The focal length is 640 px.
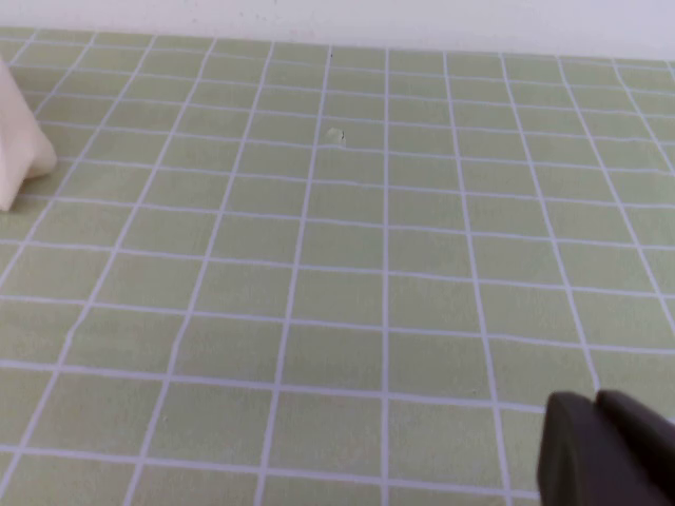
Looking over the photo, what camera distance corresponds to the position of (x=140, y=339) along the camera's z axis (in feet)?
1.015

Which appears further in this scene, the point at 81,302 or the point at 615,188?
the point at 615,188

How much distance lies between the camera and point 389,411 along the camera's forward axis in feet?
0.949

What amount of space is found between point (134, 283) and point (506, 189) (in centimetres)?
24.0

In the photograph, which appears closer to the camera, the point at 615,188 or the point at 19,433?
the point at 19,433

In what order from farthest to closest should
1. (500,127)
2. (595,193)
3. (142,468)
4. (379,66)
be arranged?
(379,66) > (500,127) > (595,193) > (142,468)

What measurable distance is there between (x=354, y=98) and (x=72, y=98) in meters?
0.207

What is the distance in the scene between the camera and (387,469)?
0.881 ft

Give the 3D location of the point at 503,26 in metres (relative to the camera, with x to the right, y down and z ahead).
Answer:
(0.145, -0.207, 0.555)

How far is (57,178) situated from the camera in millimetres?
396

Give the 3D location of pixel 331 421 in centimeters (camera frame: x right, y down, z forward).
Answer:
(-0.2, 6.8, 28.3)

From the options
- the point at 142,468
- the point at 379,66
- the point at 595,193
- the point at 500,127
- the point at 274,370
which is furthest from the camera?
the point at 379,66

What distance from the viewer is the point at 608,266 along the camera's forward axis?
1.218 ft

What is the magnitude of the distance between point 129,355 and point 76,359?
2.3 cm

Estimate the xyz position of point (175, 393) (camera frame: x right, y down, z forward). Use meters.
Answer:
(-0.072, 0.057, 0.288)

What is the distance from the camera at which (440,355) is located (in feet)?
1.032

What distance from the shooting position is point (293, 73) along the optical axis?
1.694ft

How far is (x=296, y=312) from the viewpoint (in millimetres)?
329

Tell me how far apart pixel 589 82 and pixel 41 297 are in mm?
449

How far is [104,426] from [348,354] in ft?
0.372

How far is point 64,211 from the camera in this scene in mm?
375

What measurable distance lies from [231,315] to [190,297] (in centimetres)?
2.5
